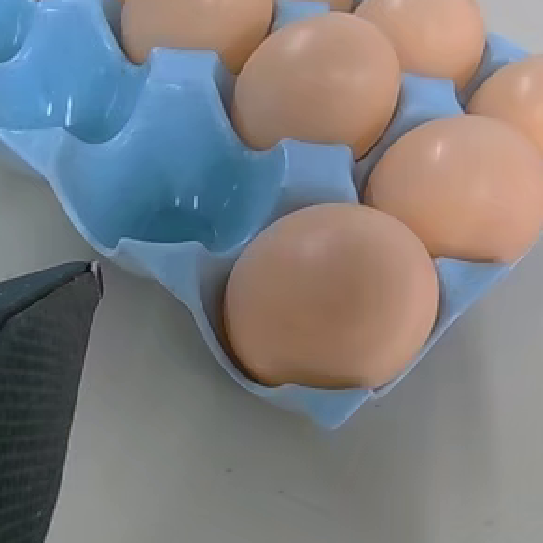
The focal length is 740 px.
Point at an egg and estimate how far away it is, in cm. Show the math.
Location: (333, 292)
Edges: (224, 295), (437, 295)
Apparent size = 437 − 224 = 213 px
True size ≈ 4.2 cm
Distance = focal length × true size ÷ apparent size = 740 × 4.2 ÷ 213 = 14.6 cm
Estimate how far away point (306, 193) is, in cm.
16.8
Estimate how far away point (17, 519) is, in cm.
7.3
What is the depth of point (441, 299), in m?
0.155
